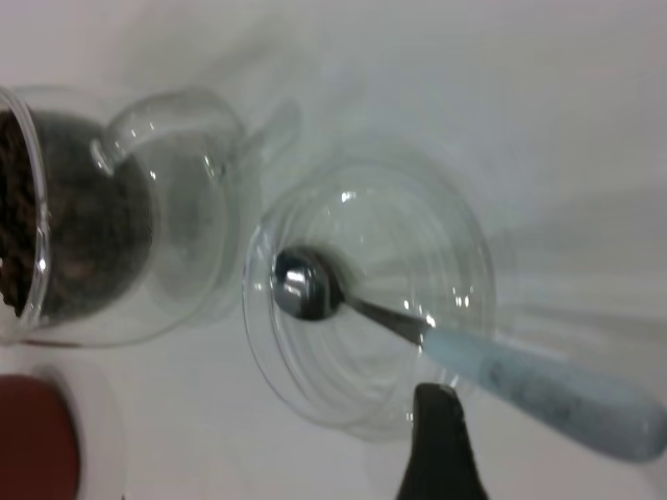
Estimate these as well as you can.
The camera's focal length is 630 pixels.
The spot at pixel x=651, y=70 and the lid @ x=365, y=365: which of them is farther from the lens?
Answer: the lid @ x=365, y=365
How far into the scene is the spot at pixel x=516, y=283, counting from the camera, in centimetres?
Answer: 17.4 cm
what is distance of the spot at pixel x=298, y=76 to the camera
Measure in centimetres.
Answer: 22.7 cm
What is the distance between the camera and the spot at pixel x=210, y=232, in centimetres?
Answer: 25.6 cm
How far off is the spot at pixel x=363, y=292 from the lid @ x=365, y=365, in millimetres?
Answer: 25 mm
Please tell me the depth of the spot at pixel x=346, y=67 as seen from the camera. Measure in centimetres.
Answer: 21.1 cm
